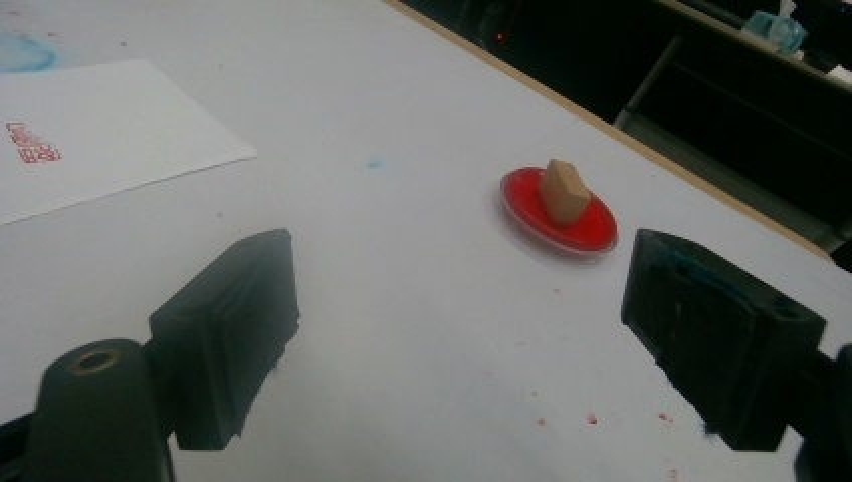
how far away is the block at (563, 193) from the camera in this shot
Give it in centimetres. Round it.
Around 25 cm

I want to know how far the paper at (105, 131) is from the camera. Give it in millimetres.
Around 215 mm

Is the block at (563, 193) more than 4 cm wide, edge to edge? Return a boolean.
False

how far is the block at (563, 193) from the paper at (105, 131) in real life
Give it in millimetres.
Around 240 mm

